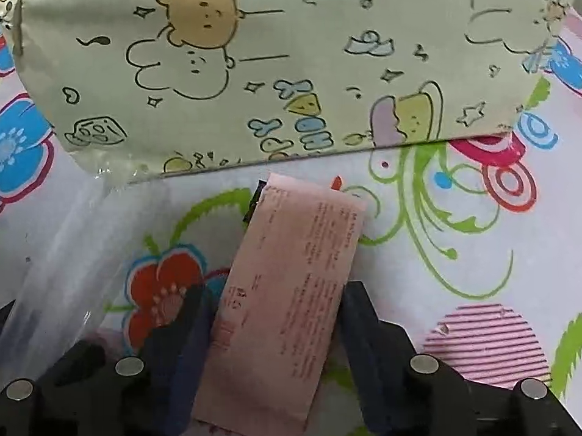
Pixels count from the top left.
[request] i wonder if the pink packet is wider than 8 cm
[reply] no
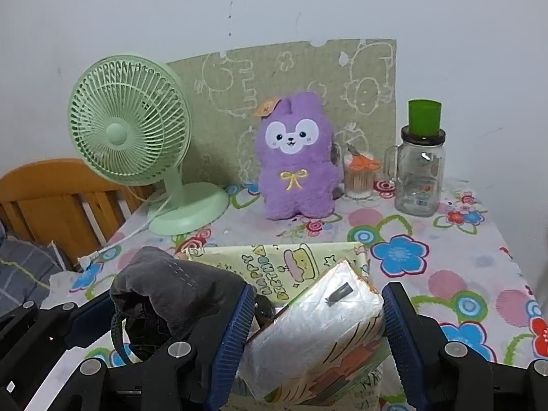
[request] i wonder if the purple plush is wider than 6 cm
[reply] yes
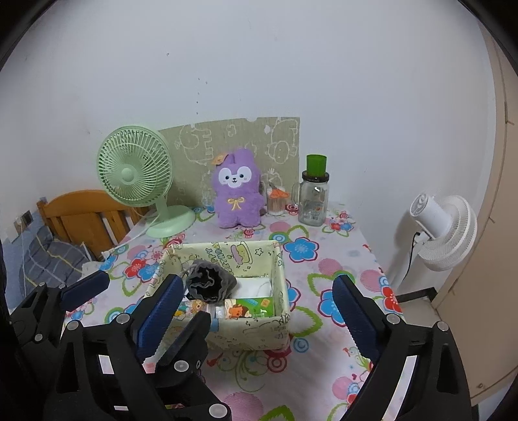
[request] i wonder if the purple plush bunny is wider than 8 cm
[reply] yes
